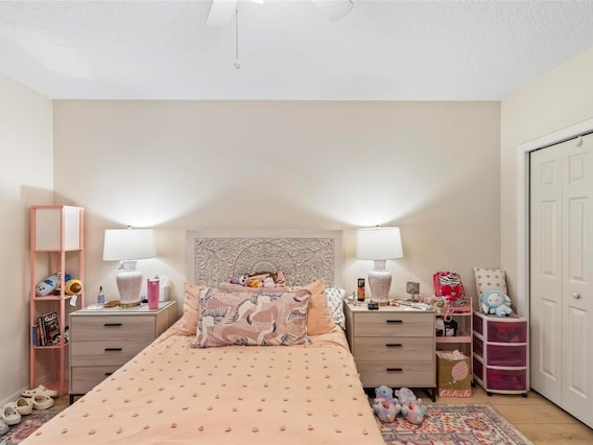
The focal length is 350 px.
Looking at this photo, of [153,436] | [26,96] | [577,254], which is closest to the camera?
[153,436]

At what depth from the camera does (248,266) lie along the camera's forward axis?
3.19 meters

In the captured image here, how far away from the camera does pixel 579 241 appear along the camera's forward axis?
2449 millimetres

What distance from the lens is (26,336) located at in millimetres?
2960

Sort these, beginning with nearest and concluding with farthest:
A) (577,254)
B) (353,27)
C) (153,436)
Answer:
(153,436), (353,27), (577,254)

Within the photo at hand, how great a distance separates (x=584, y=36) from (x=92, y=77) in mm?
3511

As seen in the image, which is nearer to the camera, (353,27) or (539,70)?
(353,27)

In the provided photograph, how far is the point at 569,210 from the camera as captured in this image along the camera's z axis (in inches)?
100

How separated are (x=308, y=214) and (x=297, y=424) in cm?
207

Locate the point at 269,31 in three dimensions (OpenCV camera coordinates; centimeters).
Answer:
(-16, -117, 214)

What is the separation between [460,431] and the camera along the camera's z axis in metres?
2.36

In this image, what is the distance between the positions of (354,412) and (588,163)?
232 cm

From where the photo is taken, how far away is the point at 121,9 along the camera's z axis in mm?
1948

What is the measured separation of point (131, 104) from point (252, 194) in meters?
1.40

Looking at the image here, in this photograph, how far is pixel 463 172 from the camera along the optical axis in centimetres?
327

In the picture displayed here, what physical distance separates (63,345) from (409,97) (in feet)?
12.2

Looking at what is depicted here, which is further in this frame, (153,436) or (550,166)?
(550,166)

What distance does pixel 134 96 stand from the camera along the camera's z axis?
3.18 m

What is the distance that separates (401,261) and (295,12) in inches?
89.8

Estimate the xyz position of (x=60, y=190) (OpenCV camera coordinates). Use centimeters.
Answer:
(-221, -30, 327)

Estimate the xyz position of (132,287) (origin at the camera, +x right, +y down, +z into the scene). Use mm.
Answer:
(-1388, 552, 2952)

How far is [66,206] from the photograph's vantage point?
2992mm
